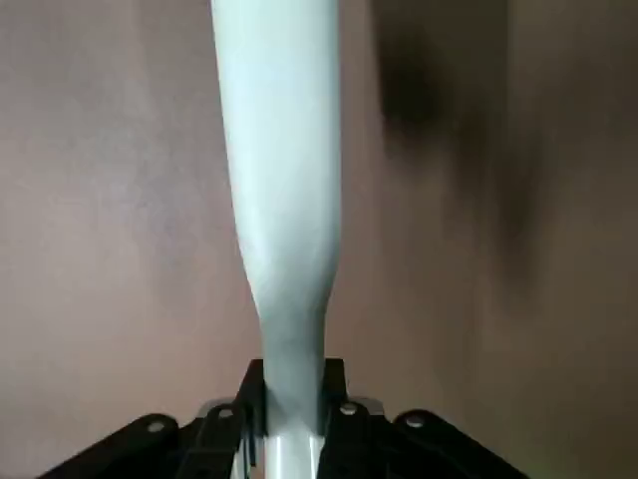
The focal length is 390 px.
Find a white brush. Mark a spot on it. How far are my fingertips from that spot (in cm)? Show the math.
Where the fingertips would meet: pixel (299, 376), depth: about 15.6 cm
White brush: pixel (283, 151), depth: about 10.5 cm
Ahead = object depth - fingertip depth = 10.5 - 15.6 = -5.1 cm
Right of the fingertips: about -0.1 cm
Down from the fingertips: about -7.9 cm
Straight-line distance = sqrt(ahead^2 + right^2 + down^2) = sqrt((-5.1)^2 + (-0.1)^2 + (-7.9)^2) = 9.4 cm
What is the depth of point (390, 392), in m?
0.339
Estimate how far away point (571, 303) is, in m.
0.284
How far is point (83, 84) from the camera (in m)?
0.250
